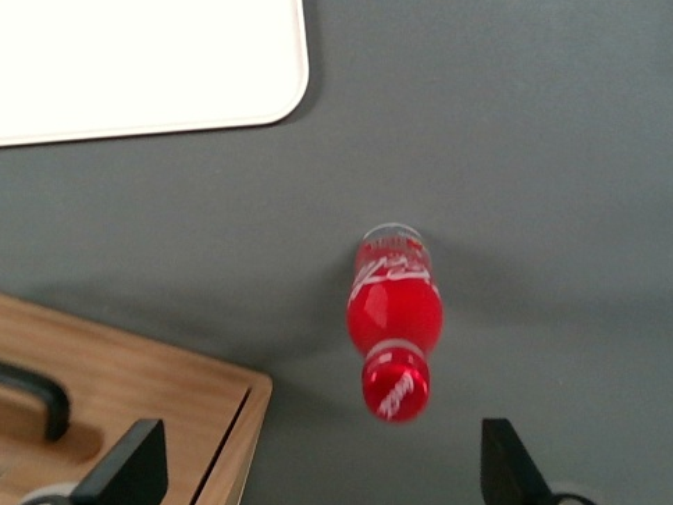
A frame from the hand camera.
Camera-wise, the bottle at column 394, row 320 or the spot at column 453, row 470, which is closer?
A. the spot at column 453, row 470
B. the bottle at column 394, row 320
B

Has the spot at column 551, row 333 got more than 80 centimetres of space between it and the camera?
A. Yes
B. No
B

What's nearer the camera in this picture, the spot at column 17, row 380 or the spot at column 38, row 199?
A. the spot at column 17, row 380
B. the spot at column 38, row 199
A

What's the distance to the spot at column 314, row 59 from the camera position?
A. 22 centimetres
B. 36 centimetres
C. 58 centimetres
B

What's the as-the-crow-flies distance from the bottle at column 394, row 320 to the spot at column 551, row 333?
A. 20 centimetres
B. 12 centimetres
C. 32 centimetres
A

